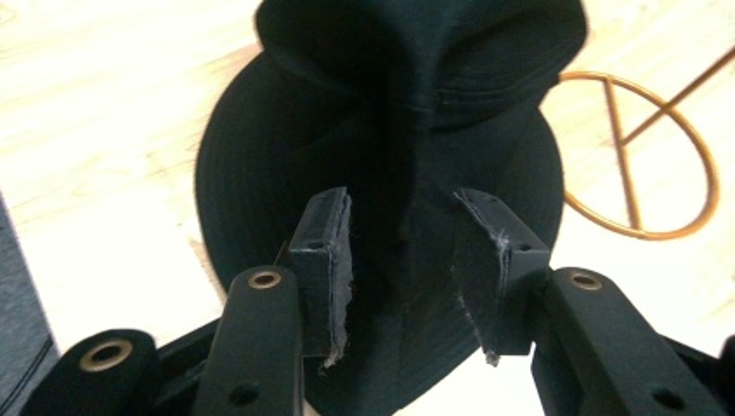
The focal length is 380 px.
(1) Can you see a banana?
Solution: no
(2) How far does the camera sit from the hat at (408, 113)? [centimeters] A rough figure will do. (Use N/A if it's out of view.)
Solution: 11
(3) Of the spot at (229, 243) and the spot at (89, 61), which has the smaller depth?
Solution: spot at (229, 243)
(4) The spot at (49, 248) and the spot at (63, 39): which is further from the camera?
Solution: spot at (63, 39)
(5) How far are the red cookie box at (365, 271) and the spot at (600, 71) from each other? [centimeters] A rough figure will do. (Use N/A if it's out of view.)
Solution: N/A
